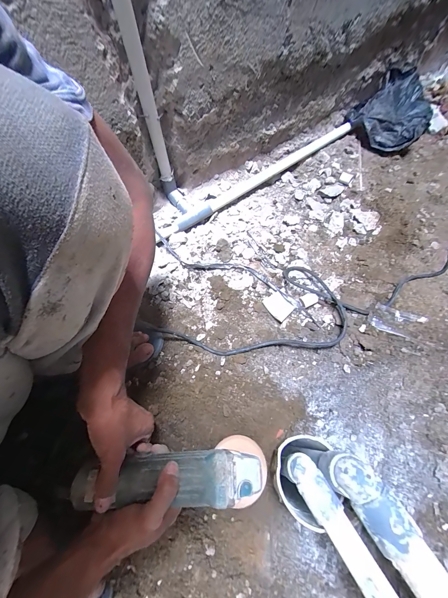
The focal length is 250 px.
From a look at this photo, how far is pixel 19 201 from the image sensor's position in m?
0.110

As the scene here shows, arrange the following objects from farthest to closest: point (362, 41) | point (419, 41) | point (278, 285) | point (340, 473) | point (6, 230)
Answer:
1. point (419, 41)
2. point (362, 41)
3. point (278, 285)
4. point (340, 473)
5. point (6, 230)

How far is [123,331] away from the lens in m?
0.304

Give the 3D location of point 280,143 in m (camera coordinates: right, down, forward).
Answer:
(0.168, -0.462, 0.745)

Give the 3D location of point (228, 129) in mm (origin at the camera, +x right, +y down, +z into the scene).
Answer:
(11, -413, 608)

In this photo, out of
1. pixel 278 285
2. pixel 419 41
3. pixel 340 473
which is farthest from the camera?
pixel 419 41

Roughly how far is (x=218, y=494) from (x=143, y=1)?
0.709m

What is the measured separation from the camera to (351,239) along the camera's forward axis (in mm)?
649

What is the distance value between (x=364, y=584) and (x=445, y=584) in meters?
0.081

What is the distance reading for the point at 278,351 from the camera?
0.500m

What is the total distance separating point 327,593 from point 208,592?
0.178 meters

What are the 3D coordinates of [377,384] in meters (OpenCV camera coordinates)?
(0.294, 0.164, 0.479)

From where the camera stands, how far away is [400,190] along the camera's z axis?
2.373 ft

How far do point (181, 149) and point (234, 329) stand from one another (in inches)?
16.83

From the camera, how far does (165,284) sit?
1.856ft

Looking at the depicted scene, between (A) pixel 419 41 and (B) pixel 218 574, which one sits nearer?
(B) pixel 218 574

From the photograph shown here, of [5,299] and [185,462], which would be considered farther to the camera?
[185,462]

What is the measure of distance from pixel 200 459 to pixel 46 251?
1.097 feet

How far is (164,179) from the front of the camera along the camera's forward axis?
2.025 feet

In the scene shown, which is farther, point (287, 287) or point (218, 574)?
point (287, 287)

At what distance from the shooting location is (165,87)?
46.6 cm

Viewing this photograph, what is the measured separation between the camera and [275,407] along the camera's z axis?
0.483 metres

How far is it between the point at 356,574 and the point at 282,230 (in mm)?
606
